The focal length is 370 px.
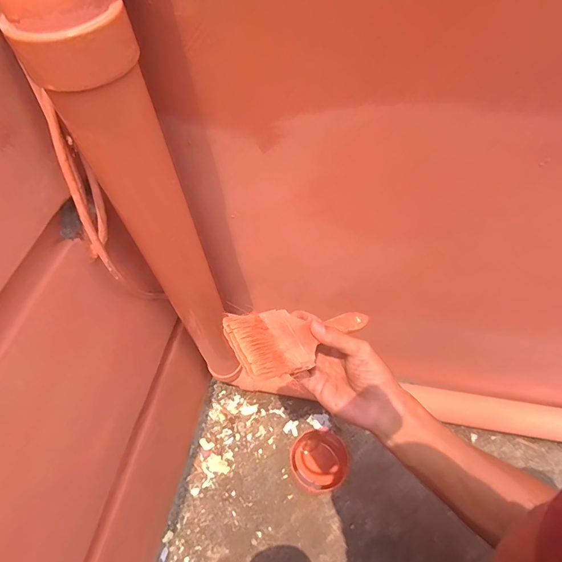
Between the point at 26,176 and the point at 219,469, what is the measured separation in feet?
1.961

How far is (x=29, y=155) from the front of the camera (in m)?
0.272

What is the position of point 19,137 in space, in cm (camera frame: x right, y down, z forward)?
(-18.3, -10.1, 26.2)

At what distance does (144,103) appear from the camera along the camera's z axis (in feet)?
0.835

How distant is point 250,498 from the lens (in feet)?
2.183

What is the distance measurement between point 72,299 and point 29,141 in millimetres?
135

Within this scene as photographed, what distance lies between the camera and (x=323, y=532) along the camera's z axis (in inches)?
25.10

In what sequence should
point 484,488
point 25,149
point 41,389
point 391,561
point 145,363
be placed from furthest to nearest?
point 391,561 → point 145,363 → point 484,488 → point 41,389 → point 25,149

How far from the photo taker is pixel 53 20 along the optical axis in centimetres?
19.0

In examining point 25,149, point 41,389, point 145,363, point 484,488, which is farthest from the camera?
point 145,363

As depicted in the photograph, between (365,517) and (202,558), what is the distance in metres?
0.284

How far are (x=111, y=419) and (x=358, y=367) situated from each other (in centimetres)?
30.2

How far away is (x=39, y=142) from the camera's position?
27.9cm

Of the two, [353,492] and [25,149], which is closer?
[25,149]

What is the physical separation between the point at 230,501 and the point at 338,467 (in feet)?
0.660

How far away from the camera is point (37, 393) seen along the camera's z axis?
1.077 feet

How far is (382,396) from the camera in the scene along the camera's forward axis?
37.3 cm

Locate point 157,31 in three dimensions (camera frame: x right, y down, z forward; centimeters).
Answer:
(-9.0, -18.1, 27.2)

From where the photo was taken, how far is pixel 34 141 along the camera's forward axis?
0.274 m

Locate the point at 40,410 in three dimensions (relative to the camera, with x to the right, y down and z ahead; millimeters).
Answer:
(-218, 117, 338)

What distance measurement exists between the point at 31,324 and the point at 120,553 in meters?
1.146

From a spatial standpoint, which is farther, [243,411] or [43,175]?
[243,411]

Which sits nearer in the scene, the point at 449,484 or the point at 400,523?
the point at 449,484
